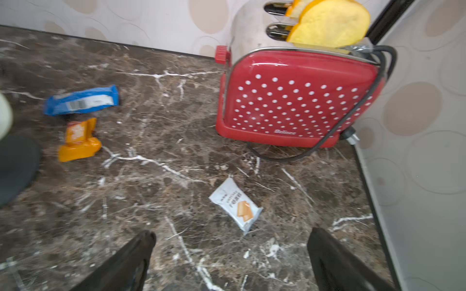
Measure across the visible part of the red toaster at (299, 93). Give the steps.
Real size ≈ 26.9 cm
Edge pixels: (215, 55), (355, 119)
Size in pixels = sqrt((355 - 215)^2 + (119 - 55)^2) = 154 px
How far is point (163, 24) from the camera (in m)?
0.455
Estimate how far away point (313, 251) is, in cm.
9.2
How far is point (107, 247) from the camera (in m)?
0.251
